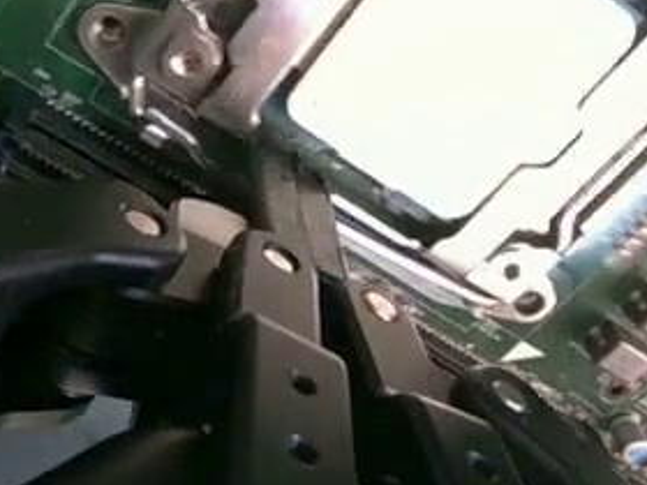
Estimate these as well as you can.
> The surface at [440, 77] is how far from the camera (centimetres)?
14.7 cm
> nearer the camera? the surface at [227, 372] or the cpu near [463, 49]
the surface at [227, 372]
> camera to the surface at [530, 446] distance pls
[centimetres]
11.3 cm
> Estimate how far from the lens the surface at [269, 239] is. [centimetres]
12.3 cm
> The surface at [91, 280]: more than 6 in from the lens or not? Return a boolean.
false
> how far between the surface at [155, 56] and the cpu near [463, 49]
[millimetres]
48 mm
